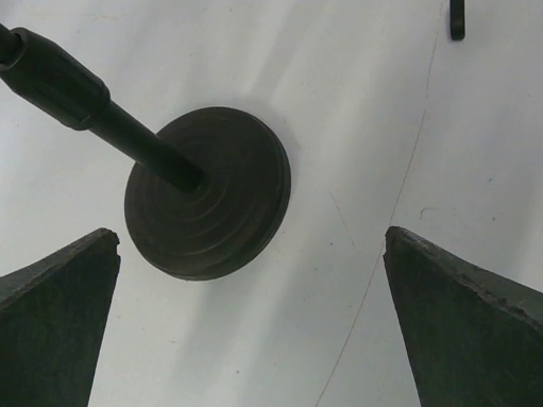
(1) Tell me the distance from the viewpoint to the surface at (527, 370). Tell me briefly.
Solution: The camera is 7.6cm from the surface at (527, 370).
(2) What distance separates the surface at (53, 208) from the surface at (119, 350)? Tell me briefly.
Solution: Around 12.5cm, point to point.
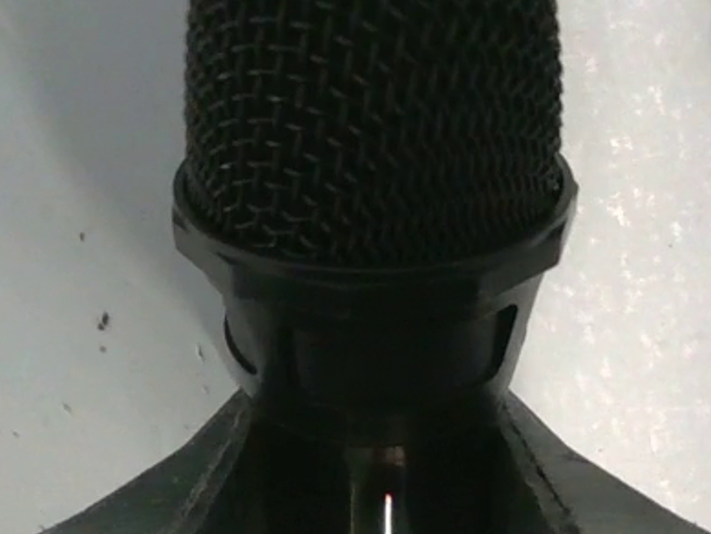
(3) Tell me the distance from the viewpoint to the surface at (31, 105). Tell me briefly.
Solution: The camera is 12.7cm from the surface at (31, 105).
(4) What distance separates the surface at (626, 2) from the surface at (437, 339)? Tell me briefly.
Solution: Around 5.9cm, point to point.
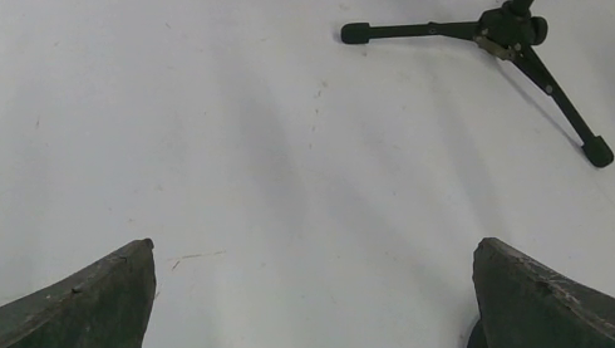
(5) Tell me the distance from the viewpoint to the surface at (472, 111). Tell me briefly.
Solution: The camera is 39.4cm from the surface at (472, 111).
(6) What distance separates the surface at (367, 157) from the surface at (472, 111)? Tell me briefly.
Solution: Around 9.8cm, point to point.
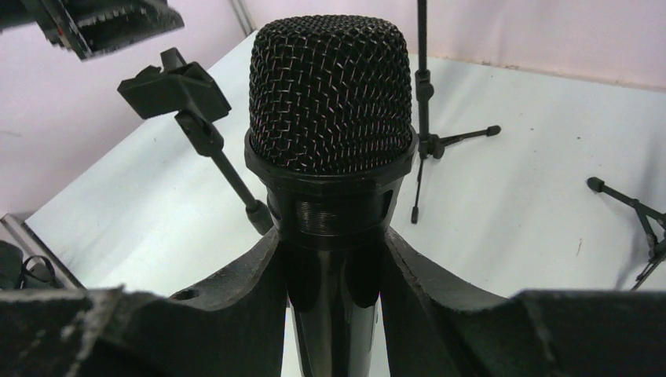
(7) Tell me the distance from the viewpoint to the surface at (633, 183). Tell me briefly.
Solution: The camera is 43.0cm from the surface at (633, 183).
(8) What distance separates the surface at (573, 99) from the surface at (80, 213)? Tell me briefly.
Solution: Around 89.2cm, point to point.
